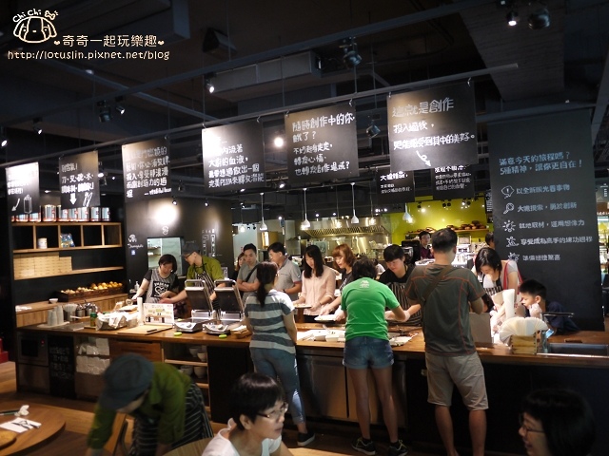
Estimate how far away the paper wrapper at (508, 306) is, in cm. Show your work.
Edges: (508, 289), (510, 318)
Physical span ≈ 22.9 cm
Span in the image = √((510 - 508)² + (318 - 289)²) = 29 px
Focal length ≈ 490 px
Depth = focal length · physical span / span in the image = 490 · 22.9 / 29 = 386.9 cm
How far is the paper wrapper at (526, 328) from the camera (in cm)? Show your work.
Edges: (498, 334), (545, 323)
Physical span ≈ 34.5 cm
Span in the image = √((545 - 498)² + (334 - 323)²) = 48 px
Depth = focal length · physical span / span in the image = 490 · 34.5 / 48 = 352.2 cm
